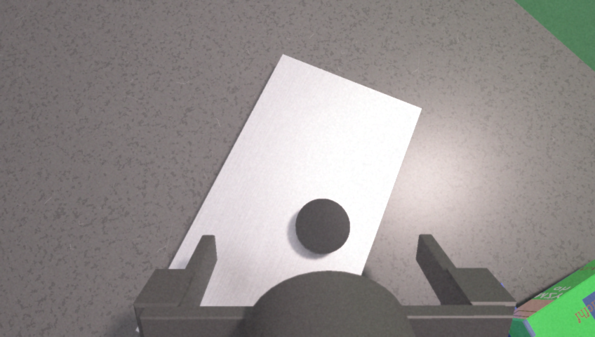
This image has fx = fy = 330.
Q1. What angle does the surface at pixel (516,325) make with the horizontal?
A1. 81°

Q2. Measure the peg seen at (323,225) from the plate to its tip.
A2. 0.4 inches

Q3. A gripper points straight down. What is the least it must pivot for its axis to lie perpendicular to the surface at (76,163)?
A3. 0°

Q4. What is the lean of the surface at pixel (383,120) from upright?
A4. 90°

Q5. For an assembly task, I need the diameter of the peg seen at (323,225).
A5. 1.3 inches

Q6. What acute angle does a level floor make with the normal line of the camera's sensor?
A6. 73°

